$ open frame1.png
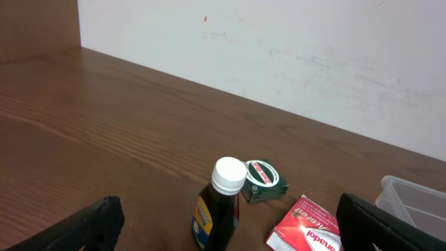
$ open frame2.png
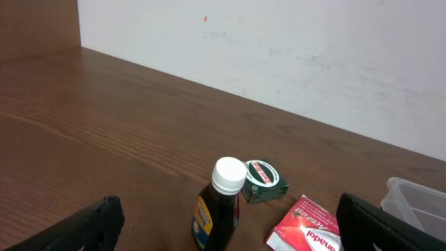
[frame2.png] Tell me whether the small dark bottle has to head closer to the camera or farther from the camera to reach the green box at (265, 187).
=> farther
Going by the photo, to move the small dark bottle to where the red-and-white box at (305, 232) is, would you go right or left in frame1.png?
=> right
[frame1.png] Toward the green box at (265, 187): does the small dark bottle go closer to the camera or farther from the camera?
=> farther
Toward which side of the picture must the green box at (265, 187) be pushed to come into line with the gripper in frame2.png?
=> left
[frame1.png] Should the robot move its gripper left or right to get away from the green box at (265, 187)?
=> left
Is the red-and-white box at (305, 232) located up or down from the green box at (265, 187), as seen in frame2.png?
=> down
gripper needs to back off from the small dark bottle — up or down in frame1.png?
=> up
